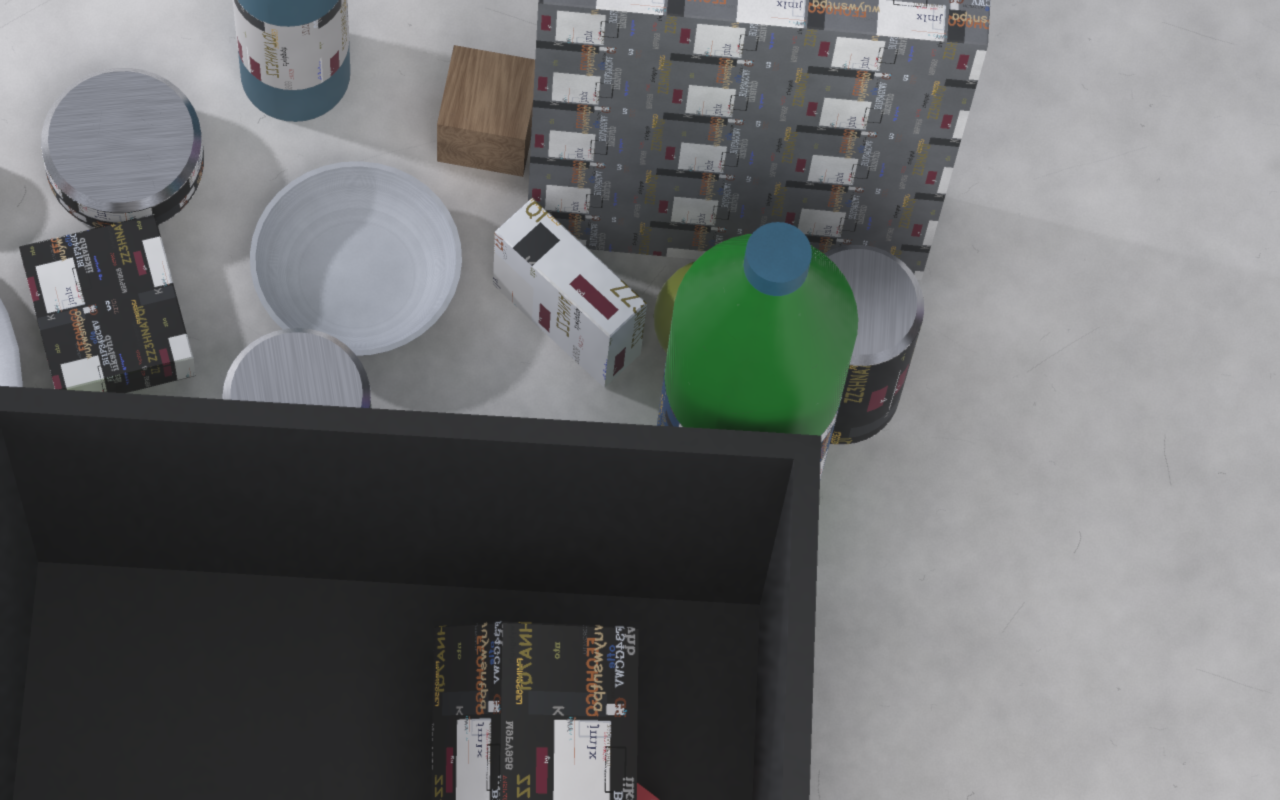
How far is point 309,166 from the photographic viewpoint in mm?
2201

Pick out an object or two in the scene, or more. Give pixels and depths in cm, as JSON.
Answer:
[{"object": "cube", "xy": [486, 111], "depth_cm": 216.5}]

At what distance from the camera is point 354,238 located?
7.160 ft

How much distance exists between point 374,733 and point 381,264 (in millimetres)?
261

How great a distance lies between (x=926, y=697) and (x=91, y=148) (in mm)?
528

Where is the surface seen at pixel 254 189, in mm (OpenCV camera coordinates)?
(-208, -113, 2194)

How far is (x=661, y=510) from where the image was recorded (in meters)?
1.992

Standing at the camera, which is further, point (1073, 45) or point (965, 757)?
point (1073, 45)

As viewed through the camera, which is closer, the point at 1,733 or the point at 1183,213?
the point at 1,733

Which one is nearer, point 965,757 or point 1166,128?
point 965,757

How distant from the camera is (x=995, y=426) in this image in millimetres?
2165

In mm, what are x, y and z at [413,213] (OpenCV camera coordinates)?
(-121, -100, 2179)

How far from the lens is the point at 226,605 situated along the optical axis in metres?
2.105

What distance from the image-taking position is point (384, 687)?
2.093 m

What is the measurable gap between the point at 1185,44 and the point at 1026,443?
0.257 m

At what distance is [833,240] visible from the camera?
2153 millimetres

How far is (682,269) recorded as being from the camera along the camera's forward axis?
7.022ft

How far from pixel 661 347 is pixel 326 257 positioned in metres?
0.186
